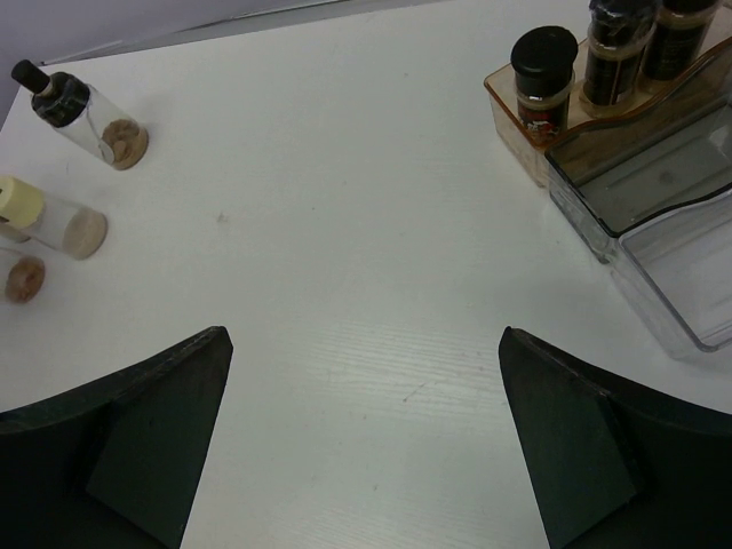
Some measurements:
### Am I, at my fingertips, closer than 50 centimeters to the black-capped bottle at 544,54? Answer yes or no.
Yes

